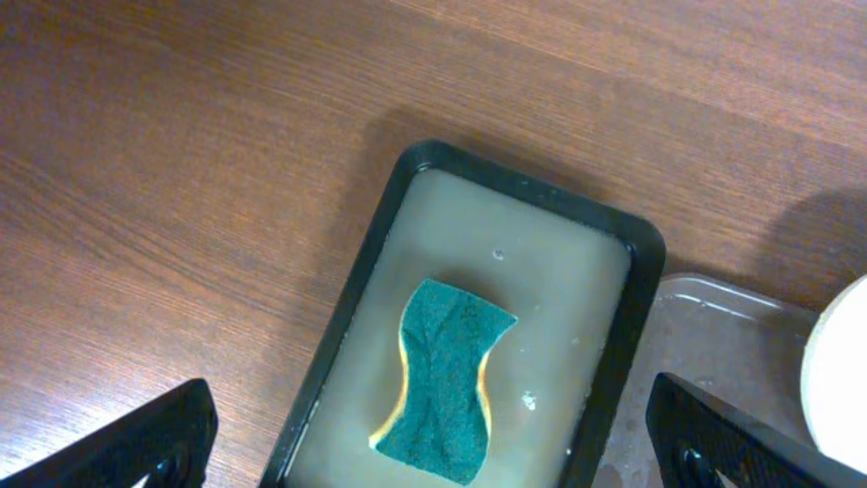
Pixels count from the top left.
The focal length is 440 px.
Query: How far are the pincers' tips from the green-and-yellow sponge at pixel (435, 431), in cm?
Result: 19.7 cm
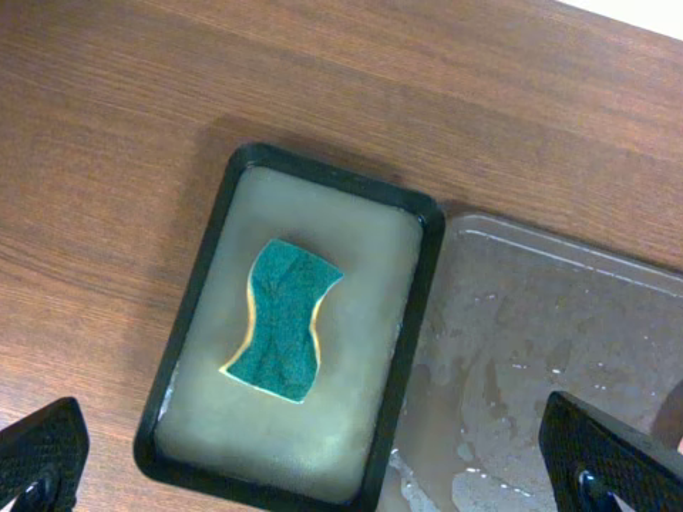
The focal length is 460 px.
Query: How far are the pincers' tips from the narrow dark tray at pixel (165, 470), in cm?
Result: 30.9 cm
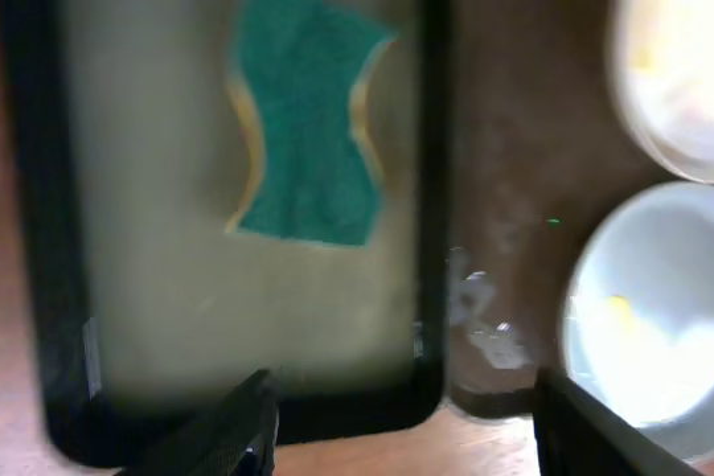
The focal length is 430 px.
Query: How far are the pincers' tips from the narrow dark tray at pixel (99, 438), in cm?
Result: 20.2 cm
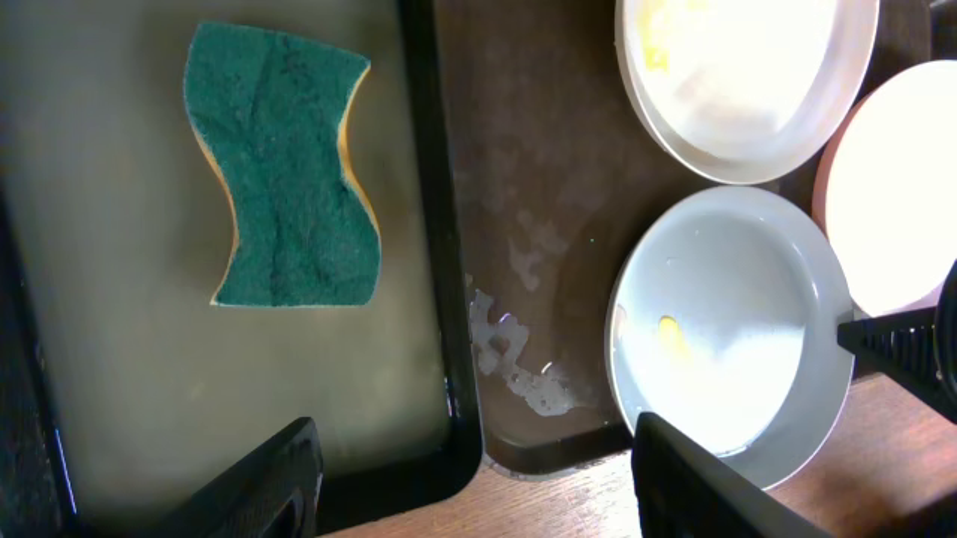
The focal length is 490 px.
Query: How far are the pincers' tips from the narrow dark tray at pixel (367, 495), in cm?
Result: 17.4 cm
